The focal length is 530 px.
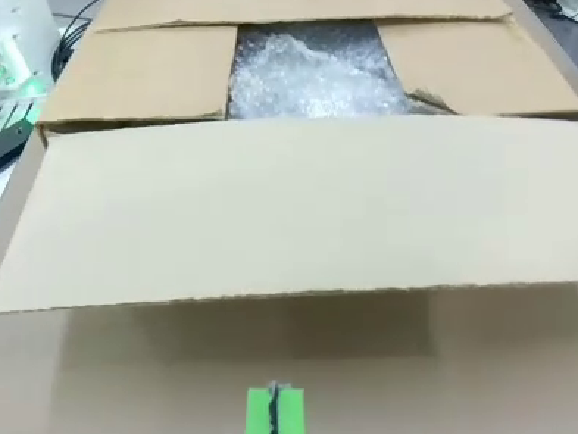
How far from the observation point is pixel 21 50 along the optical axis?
2.443 feet

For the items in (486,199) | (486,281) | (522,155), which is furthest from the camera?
(522,155)

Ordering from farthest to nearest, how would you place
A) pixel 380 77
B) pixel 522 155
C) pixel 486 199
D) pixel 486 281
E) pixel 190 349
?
pixel 380 77
pixel 190 349
pixel 522 155
pixel 486 199
pixel 486 281

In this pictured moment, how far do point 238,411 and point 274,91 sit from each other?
0.649 ft

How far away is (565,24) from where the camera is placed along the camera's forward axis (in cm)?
251.3

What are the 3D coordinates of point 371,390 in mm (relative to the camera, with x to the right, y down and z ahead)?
(49, 100, 292)

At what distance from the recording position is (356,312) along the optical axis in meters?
0.33

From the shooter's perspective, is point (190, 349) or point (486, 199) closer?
point (486, 199)

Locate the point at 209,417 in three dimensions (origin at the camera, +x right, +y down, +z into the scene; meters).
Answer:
(-0.045, 0.113, 0.281)

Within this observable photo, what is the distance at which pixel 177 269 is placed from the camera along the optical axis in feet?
0.73

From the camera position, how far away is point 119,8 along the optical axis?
1.348 ft

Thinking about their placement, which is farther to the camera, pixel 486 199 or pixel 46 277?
pixel 486 199

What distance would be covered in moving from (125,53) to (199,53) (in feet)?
0.18

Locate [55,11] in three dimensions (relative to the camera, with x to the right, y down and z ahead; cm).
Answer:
(-126.8, -118.3, 258.1)

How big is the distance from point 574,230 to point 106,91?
286mm

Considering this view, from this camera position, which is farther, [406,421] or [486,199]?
[406,421]

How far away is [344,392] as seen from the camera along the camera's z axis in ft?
0.96

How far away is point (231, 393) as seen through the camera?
29.2 centimetres

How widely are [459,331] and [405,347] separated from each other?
0.04 metres

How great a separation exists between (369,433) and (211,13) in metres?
0.32

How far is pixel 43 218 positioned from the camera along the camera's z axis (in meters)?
0.25

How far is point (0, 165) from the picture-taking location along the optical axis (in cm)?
66.0

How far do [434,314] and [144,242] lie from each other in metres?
0.19
